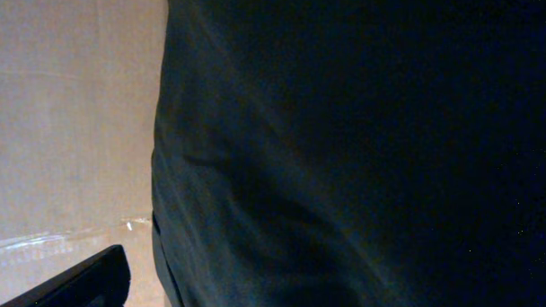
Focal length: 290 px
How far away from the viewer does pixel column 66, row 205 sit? 323 mm
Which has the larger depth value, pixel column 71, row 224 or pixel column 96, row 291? pixel column 71, row 224
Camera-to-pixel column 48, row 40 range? 280 mm
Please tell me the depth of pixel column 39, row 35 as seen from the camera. 276 mm
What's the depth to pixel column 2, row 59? 267 mm
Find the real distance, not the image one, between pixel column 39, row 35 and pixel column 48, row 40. 8 mm
